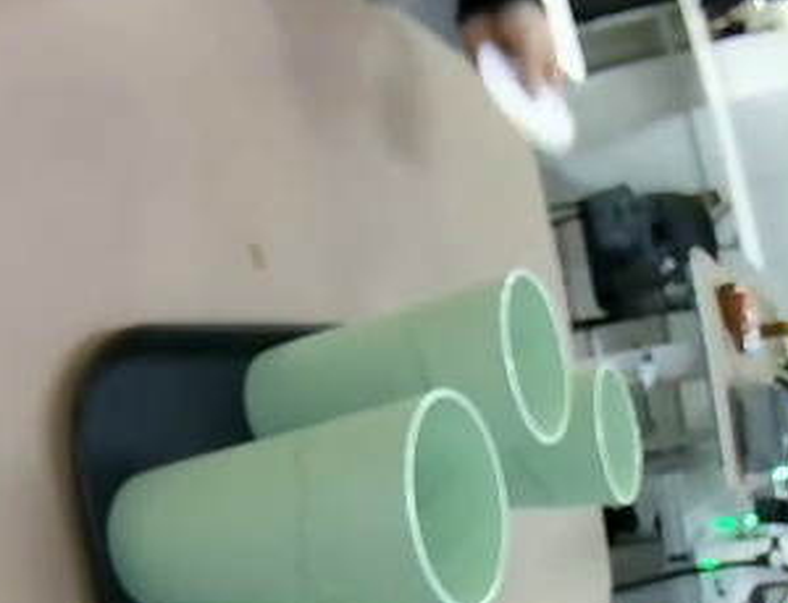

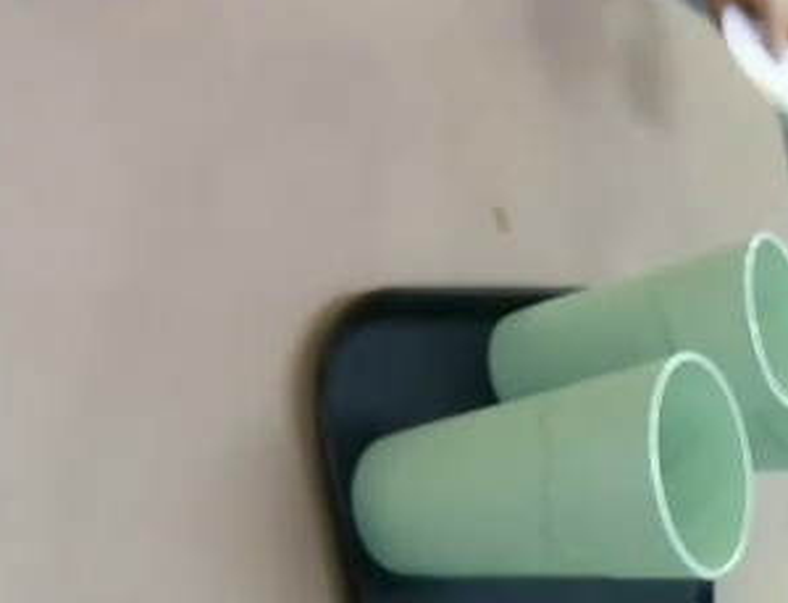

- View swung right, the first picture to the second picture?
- No
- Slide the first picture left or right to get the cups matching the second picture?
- Right
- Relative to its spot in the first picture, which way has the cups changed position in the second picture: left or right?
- Right
